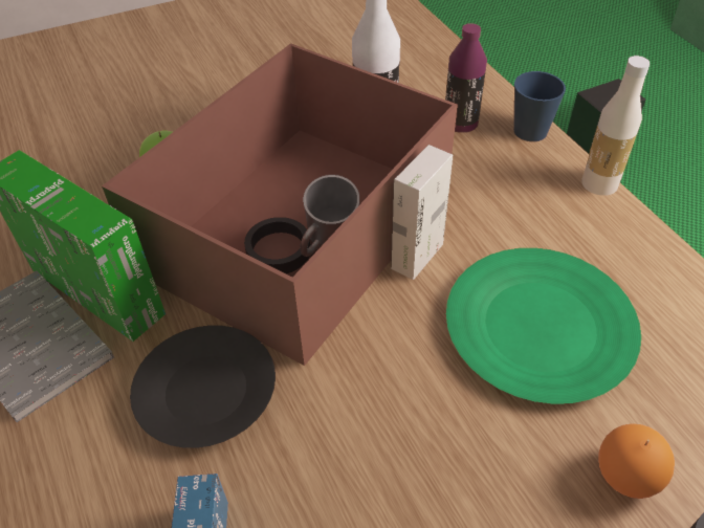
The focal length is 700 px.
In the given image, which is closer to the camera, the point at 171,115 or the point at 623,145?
the point at 623,145

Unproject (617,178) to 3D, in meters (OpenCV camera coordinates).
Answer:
(0.427, -0.138, 1.111)

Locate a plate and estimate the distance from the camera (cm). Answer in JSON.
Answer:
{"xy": [544, 325], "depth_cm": 95.8}

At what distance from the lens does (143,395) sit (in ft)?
2.917

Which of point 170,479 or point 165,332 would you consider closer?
point 170,479

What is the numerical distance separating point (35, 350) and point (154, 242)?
8.13 inches

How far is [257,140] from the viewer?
1156mm

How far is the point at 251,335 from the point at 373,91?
1.396 ft

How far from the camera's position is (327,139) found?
122.7 cm

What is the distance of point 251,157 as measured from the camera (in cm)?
116.3

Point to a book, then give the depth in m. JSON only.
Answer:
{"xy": [27, 344], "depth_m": 0.946}

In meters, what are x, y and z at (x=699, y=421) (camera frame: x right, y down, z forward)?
(0.435, 0.198, 0.858)

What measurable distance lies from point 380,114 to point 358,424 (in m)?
0.500

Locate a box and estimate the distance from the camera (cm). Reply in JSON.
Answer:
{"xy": [77, 243], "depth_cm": 84.6}

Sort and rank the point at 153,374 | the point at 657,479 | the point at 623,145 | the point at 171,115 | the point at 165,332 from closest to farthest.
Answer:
the point at 657,479 → the point at 153,374 → the point at 165,332 → the point at 623,145 → the point at 171,115

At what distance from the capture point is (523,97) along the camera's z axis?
1.161 m

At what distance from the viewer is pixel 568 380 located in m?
0.891

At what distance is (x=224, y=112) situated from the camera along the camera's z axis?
105.5 cm

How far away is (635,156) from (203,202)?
1895 mm

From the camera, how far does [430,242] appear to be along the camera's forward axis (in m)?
1.012
